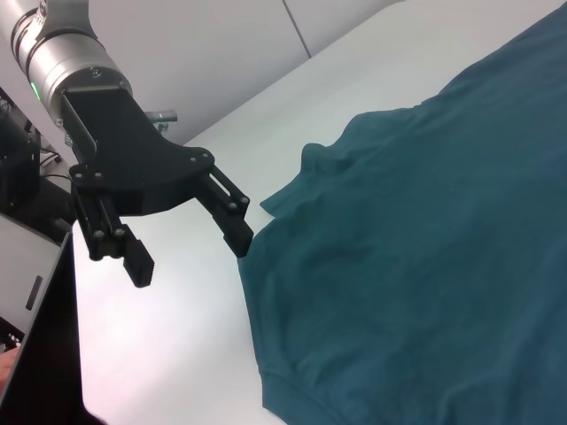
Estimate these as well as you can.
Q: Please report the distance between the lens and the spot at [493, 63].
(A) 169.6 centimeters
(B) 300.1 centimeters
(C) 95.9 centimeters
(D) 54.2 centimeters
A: D
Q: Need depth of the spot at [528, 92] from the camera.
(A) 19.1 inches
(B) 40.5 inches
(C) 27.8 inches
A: A
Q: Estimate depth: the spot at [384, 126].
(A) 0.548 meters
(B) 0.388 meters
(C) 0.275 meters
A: A
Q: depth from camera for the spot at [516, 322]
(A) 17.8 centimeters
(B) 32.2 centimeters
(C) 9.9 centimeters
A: B
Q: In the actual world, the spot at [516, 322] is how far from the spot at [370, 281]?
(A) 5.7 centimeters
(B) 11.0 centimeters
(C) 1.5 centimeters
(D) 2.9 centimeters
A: B
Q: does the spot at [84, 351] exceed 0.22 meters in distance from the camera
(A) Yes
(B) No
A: A
